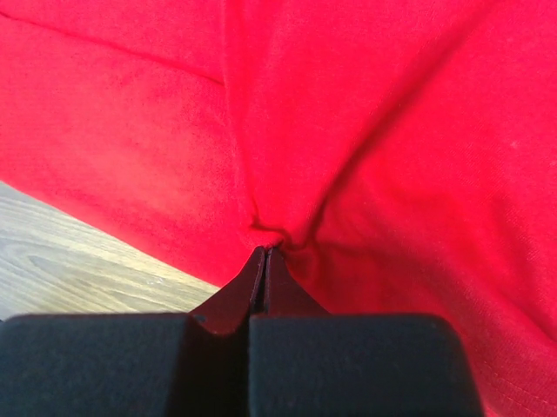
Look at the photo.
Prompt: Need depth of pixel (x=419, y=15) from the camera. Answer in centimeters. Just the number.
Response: 10.9

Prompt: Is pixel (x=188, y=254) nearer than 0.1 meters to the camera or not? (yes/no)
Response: No.

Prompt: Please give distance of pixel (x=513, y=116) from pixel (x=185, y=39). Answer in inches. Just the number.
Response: 5.5

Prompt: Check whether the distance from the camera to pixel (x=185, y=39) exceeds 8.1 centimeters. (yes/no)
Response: Yes.

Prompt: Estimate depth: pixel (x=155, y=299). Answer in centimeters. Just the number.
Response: 23.2

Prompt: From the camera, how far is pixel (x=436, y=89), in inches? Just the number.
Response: 4.6

